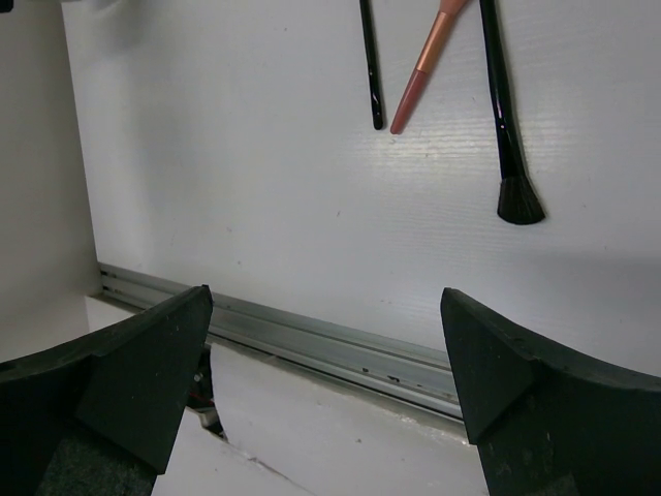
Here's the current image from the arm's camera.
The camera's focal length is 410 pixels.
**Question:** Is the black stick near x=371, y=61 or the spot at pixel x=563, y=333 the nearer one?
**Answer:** The spot at pixel x=563, y=333.

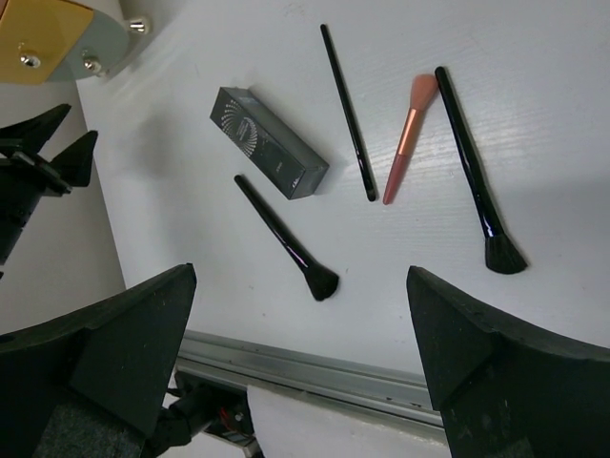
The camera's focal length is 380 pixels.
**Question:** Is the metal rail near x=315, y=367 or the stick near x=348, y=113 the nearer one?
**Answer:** The stick.

